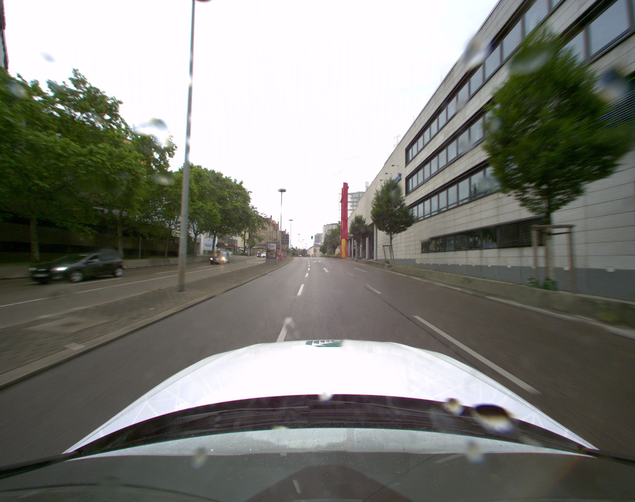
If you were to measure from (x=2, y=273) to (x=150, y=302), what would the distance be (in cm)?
1531

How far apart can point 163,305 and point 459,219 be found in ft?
63.1

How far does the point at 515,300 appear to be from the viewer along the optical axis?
6.83 m

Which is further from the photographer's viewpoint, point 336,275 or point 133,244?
point 133,244

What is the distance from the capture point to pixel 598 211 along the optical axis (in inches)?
361

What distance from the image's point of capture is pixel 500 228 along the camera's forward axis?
45.4ft

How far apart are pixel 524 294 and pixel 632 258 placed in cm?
522

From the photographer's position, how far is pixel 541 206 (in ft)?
23.7

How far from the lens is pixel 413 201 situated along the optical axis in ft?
87.7

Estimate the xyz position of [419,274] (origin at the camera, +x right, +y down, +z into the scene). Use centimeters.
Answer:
(556, 139, 1357)

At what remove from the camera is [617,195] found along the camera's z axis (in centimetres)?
856

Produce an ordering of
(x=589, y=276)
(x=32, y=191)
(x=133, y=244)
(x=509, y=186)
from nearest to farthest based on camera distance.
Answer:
1. (x=509, y=186)
2. (x=589, y=276)
3. (x=32, y=191)
4. (x=133, y=244)

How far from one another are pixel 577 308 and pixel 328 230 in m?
61.2

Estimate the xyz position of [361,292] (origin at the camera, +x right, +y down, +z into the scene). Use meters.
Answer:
(1.49, 1.59, 8.95)

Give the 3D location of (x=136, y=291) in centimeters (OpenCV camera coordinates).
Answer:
(-698, 154, 893)

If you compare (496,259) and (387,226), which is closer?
(496,259)

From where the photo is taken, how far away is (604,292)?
350 inches

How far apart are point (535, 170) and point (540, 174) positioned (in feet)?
0.80

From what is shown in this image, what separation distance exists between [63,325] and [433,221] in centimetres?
2361

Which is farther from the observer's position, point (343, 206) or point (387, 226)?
point (343, 206)

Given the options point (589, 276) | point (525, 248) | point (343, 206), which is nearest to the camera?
point (589, 276)

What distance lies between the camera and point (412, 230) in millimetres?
26949

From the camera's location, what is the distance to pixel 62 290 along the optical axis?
939cm
